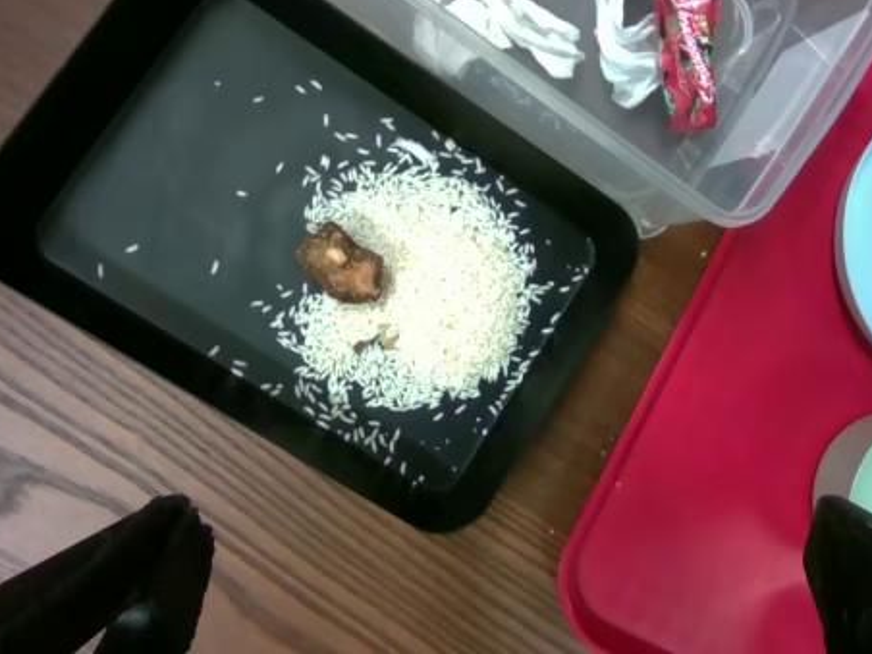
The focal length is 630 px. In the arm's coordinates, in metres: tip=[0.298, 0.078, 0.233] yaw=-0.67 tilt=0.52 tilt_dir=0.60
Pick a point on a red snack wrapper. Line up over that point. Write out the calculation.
Red snack wrapper: at (689, 0)
Spot straight below the gripper: (431, 387)
Error right in the picture ≈ 0.130 m
Error up in the picture ≈ 0.204 m
Picture right, in the arm's axes = (cos(yaw), sin(yaw)) = (cos(-0.67), sin(-0.67)) = (0.784, -0.621)
Picture up, in the arm's axes = (-sin(yaw), cos(yaw)) = (0.621, 0.784)
Move = error right × picture right + error up × picture up = 0.130 × (0.784, -0.621) + 0.204 × (0.621, 0.784) = (0.229, 0.079) m
New position = tip + move = (0.298, 0.078) + (0.229, 0.079) = (0.527, 0.157) m
Length of the move = √(0.229² + 0.079²) = 0.242 m
Lined up before the move (within 0.02 m)? 0.242 ≥ 0.02, so no
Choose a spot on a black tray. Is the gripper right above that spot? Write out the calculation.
Black tray: at (145, 136)
Spot straight below the gripper: (431, 387)
Error right in the picture ≈ -0.145 m
Error up in the picture ≈ 0.126 m
Picture right, in the arm's axes = (cos(yaw), sin(yaw)) = (cos(-0.67), sin(-0.67)) = (0.784, -0.621)
Picture up, in the arm's axes = (-sin(yaw), cos(yaw)) = (0.621, 0.784)
Move = error right × picture right + error up × picture up = -0.145 × (0.784, -0.621) + 0.126 × (0.621, 0.784) = (-0.035, 0.189) m
New position = tip + move = (0.298, 0.078) + (-0.035, 0.189) = (0.263, 0.267) m
Length of the move = √((-0.035)² + 0.189²) = 0.192 m
Lined up (within 0.02 m)? 0.192 ≥ 0.02, so no
